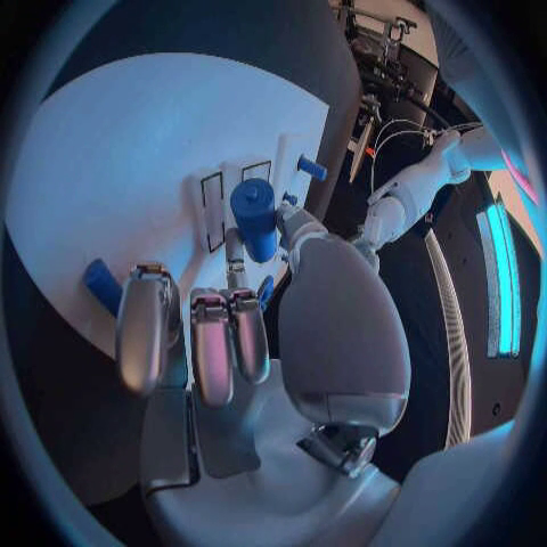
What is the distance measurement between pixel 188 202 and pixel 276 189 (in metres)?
0.122

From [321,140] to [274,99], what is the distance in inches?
7.59

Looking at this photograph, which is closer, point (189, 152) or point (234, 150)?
point (189, 152)

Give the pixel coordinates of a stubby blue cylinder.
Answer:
(255,215)

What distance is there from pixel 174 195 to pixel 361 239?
39.6cm

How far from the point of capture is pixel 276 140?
0.147 m

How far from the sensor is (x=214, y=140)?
0.092 metres

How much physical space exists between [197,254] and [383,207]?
1.332 ft

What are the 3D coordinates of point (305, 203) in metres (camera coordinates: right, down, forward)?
(0.086, -0.133, 0.349)

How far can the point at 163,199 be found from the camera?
0.266 ft

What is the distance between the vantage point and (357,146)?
117.5 cm

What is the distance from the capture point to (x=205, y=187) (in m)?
0.093

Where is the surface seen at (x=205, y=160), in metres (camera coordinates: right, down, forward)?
(-0.046, -0.065, 0.094)

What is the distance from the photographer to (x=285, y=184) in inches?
8.03

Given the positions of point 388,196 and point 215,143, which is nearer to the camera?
point 215,143

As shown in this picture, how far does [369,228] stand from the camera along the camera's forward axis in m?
0.323

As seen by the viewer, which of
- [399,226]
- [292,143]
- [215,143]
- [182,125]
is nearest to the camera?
[182,125]

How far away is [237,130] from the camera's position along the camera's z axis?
102 millimetres
